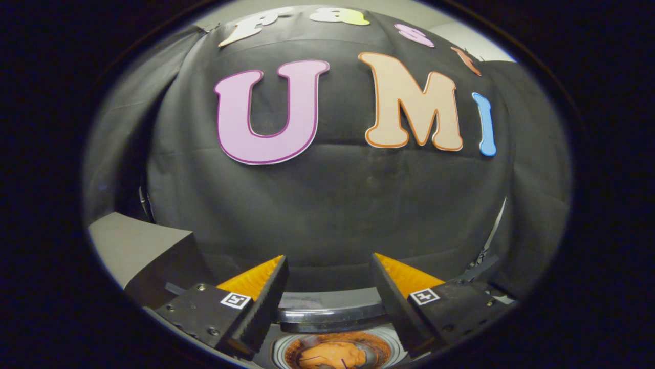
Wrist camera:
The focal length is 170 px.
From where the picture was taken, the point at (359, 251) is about thirty-five centimetres away.
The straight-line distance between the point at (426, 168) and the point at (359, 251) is twenty-six centimetres.
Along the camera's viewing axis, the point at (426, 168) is thirty-two centimetres out.
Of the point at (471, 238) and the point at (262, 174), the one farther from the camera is the point at (471, 238).
